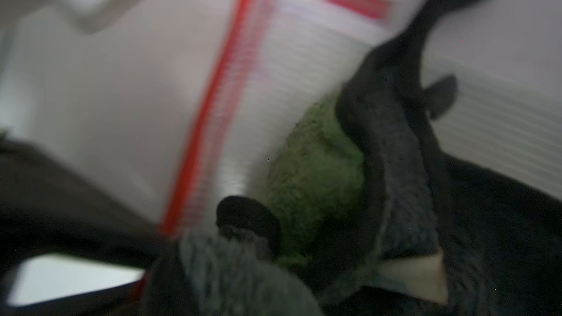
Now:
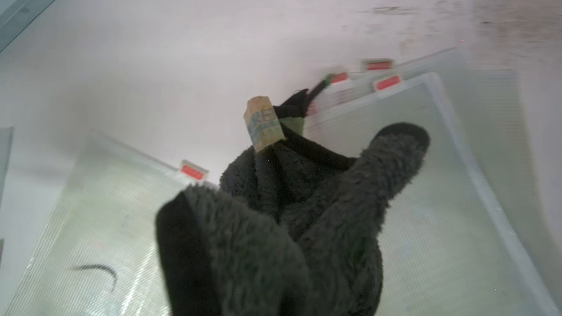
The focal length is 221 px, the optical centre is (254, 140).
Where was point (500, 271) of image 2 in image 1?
out of view
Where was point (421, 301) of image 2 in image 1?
out of view
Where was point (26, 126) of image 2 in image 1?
out of view
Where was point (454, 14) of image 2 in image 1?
out of view
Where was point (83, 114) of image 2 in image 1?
out of view
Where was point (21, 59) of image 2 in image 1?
out of view
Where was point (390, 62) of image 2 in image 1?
out of view
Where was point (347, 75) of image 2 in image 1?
out of view
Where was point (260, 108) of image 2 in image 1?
moved
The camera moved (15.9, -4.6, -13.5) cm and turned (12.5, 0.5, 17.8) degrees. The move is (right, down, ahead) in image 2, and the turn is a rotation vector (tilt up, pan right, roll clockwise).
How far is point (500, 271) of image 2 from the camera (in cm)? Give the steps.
Same point in image 1: out of view, so can't triangulate
Depth ≈ 20.1 cm
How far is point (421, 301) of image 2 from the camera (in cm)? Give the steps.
Same point in image 1: out of view, so can't triangulate
Depth ≈ 20.1 cm
